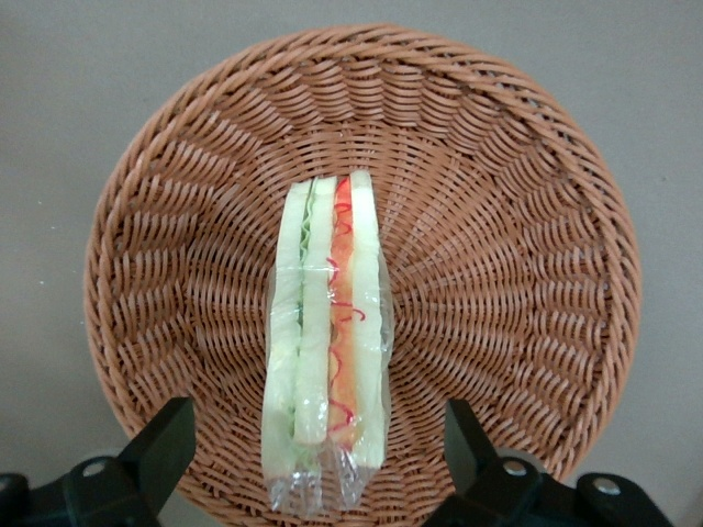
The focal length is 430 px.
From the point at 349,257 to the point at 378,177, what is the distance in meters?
0.072

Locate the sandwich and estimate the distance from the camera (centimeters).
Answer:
(326, 350), 17.6 centimeters

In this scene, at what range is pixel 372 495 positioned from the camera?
271 millimetres

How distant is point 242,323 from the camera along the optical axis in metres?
0.269

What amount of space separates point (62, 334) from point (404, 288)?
0.773 ft

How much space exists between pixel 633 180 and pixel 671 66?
0.067 meters

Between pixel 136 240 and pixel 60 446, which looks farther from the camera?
pixel 60 446

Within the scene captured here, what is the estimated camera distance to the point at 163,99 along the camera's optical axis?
0.260 meters

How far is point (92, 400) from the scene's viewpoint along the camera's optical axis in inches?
11.76

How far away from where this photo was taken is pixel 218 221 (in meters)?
0.259

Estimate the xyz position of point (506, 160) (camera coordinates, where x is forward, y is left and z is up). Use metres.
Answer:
(0.234, -0.084, 0.060)

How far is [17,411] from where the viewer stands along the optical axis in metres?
0.302

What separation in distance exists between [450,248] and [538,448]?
0.413 feet

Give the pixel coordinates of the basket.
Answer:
[517, 221]

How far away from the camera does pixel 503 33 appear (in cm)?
25.0

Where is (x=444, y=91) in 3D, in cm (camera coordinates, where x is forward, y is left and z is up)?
(21.1, -4.5, 8.8)

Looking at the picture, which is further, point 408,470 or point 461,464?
point 408,470

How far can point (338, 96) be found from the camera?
22.8cm

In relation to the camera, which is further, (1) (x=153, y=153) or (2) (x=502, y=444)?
(2) (x=502, y=444)
